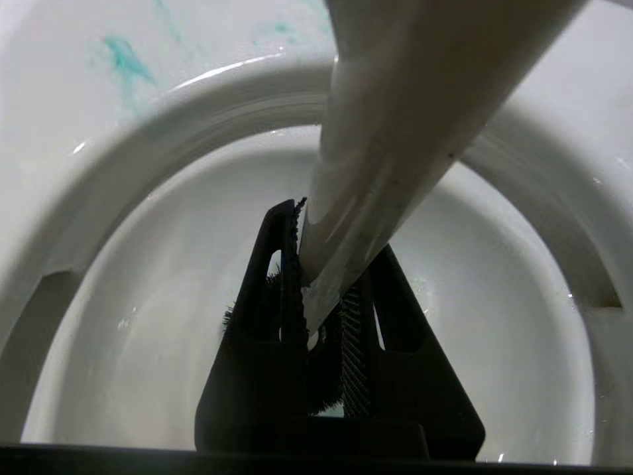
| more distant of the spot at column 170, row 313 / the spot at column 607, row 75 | The spot at column 170, row 313 |
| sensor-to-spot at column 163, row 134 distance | 0.185 metres |
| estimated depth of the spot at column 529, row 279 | 0.244 metres |
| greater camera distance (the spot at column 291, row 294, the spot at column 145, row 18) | The spot at column 145, row 18 |
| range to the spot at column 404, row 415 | 0.072 metres |
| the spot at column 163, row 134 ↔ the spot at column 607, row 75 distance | 0.181 metres |
